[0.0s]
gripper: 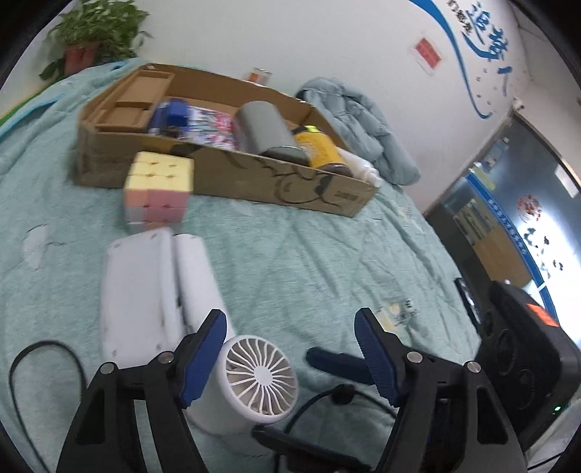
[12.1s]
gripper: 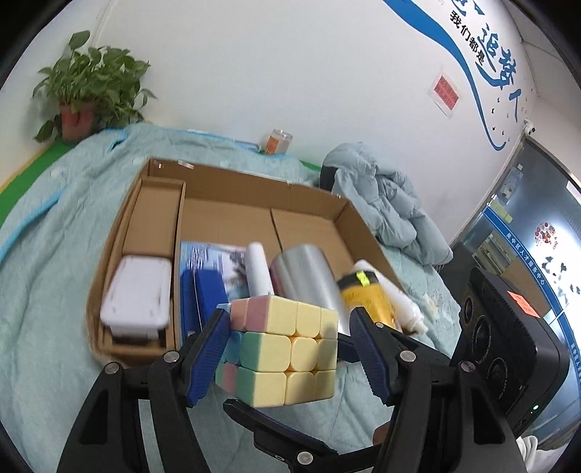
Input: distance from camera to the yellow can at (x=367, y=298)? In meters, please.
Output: 0.319
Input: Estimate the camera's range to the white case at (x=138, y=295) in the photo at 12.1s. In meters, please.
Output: 0.185
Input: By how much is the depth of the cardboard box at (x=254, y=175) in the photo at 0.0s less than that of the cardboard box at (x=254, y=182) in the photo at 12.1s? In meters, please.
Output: 0.196
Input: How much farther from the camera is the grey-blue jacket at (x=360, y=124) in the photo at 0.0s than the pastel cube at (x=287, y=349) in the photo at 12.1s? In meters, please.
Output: 0.554
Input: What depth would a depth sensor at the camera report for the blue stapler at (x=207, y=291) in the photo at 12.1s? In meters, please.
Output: 0.230
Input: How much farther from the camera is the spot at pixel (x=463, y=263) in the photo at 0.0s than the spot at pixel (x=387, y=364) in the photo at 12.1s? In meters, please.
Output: 2.056
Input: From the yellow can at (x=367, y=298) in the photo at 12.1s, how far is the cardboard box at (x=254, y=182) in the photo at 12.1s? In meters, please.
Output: 0.332
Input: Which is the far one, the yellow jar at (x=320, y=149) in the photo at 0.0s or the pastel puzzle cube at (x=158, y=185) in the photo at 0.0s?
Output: yellow jar
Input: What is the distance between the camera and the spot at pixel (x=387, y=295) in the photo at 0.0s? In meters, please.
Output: 0.319
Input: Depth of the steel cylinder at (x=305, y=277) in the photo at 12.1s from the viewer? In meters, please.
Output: 0.304
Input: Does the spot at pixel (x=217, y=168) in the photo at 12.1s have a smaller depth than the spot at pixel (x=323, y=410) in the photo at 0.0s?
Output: No
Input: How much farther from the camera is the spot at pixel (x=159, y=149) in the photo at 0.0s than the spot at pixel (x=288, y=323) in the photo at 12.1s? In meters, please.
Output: 0.085
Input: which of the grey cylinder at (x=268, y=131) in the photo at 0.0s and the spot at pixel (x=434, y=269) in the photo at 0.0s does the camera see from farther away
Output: spot at pixel (x=434, y=269) in the photo at 0.0s
